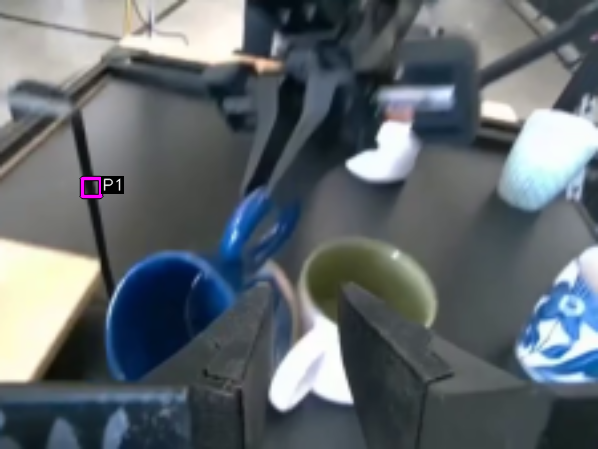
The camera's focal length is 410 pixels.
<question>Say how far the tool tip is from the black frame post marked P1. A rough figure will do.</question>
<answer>22 cm.</answer>
